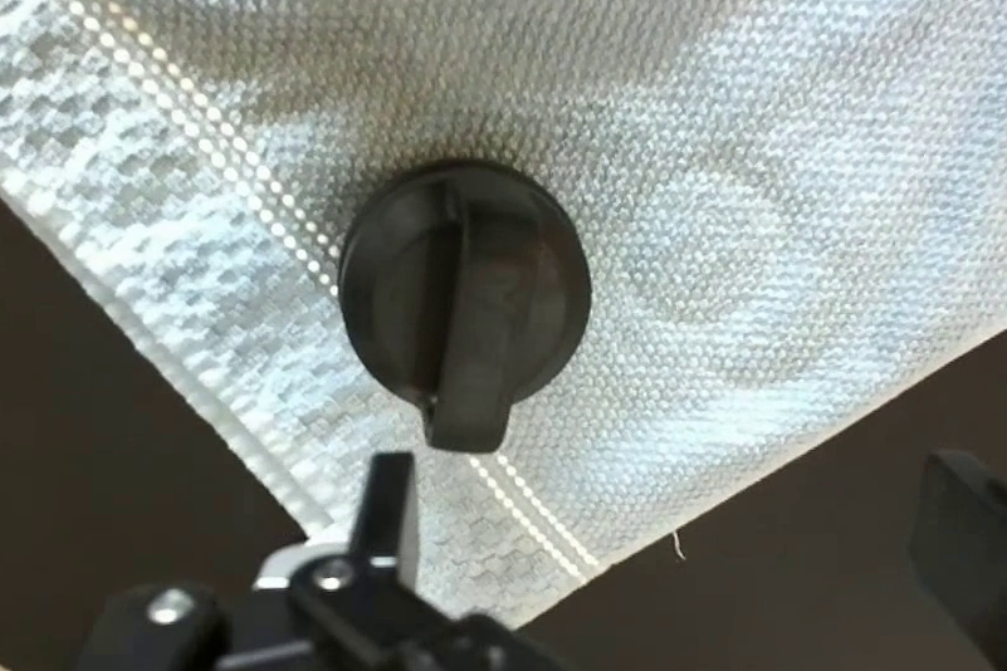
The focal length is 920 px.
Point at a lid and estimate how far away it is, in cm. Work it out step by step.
Position in the image: (521, 290)
Edge pixels: (384, 386), (543, 188)
Size in pixels = sqrt((543 - 384)^2 + (386 - 188)^2) = 254 px
Physical size ≈ 7.6 cm
Depth = focal length * physical size / size in pixels = 920 * 7.6 / 254 = 27.5 cm
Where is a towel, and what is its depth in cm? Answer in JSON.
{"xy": [759, 290], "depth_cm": 33.4}
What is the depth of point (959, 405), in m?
0.376
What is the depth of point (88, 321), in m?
0.319
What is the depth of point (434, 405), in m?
0.276
